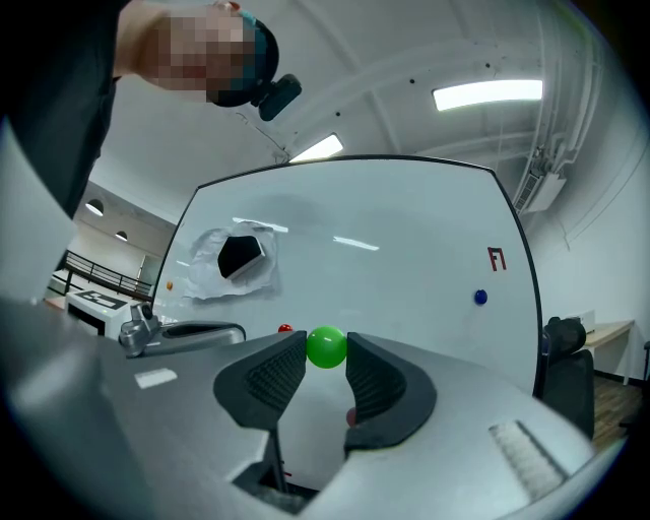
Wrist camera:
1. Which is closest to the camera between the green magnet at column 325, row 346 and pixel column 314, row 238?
the green magnet at column 325, row 346
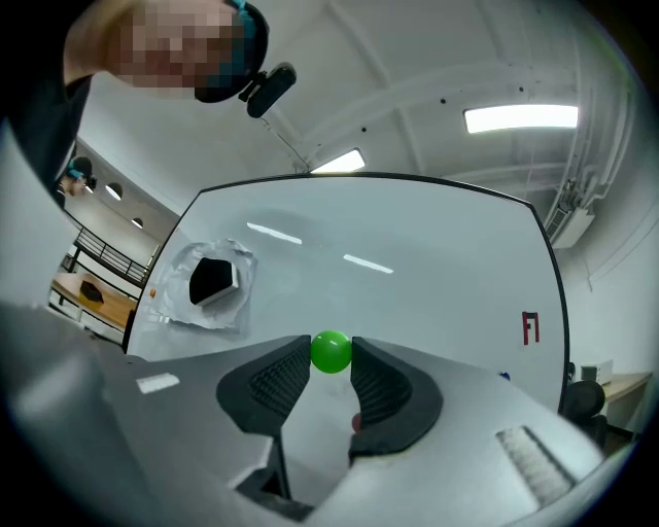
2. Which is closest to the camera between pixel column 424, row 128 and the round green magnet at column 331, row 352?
the round green magnet at column 331, row 352
